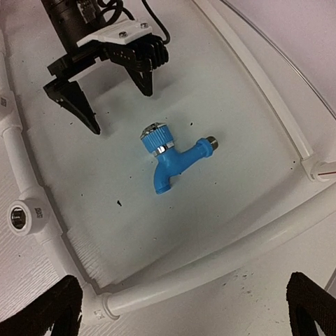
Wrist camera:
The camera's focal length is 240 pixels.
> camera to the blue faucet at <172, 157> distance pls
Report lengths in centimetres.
Approximately 30.3 cm.
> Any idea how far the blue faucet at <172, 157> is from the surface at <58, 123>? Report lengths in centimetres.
I'd say 16.5 cm.
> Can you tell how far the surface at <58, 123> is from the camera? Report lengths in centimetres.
Approximately 30.7 cm.
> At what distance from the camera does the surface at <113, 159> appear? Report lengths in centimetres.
31.2 cm.
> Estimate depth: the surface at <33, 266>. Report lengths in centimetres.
It's about 25.1 cm away.
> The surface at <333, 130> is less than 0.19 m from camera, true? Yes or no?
No.
